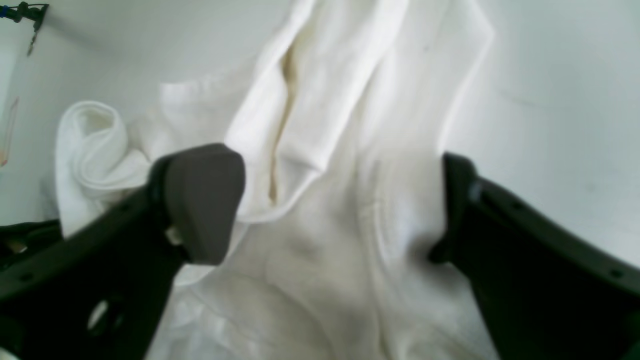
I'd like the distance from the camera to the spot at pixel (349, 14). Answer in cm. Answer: 10.8 cm
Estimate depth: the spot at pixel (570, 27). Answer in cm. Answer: 10.2 cm
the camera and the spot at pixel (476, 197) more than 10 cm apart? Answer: no
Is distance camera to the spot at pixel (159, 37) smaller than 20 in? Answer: yes
